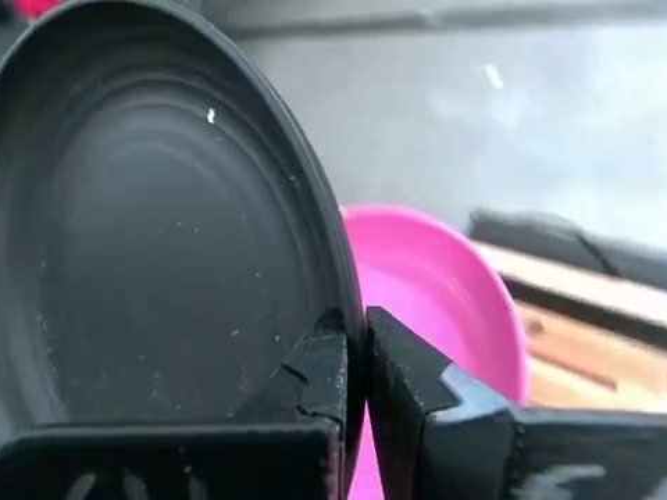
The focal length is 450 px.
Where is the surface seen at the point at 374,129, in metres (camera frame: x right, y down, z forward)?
(0.157, -0.468, 1.765)

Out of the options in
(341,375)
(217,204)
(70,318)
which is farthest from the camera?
(70,318)

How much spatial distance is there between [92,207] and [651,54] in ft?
5.56

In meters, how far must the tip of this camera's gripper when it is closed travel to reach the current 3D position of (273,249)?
0.04

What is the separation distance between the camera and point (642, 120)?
1.30 meters

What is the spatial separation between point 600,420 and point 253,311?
0.11m

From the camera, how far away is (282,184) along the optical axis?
0.13 meters

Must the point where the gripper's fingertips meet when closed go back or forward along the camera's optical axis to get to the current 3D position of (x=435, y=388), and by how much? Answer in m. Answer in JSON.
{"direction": "back", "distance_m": 0.042}

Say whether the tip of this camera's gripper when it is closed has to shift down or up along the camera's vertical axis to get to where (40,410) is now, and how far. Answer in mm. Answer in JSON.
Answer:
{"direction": "down", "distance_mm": 48}

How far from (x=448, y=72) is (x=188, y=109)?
1769 mm

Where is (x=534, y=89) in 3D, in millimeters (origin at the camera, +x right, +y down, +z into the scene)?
(661, -530, 1515)

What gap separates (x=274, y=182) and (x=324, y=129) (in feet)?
6.03

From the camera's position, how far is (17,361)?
0.611 ft

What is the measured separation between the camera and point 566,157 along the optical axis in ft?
4.45

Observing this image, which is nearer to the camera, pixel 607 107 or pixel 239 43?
pixel 607 107

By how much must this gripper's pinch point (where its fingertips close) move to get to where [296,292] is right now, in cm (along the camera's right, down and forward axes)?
(-1.6, -0.7, 1.9)

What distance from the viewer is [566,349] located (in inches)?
8.77

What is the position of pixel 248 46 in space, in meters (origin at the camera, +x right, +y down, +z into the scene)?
(-0.486, -1.152, 2.525)

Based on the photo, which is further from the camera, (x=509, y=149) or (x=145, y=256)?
(x=509, y=149)

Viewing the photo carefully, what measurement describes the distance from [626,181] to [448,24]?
1001 mm

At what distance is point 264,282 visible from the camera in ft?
0.43

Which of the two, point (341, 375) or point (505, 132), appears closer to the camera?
point (341, 375)

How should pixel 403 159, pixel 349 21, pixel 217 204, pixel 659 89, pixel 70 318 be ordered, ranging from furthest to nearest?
pixel 349 21 → pixel 403 159 → pixel 659 89 → pixel 70 318 → pixel 217 204

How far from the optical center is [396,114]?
174.8 centimetres

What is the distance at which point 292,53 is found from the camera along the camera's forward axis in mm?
2278

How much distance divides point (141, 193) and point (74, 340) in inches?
2.76

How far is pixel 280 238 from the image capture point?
0.13 meters
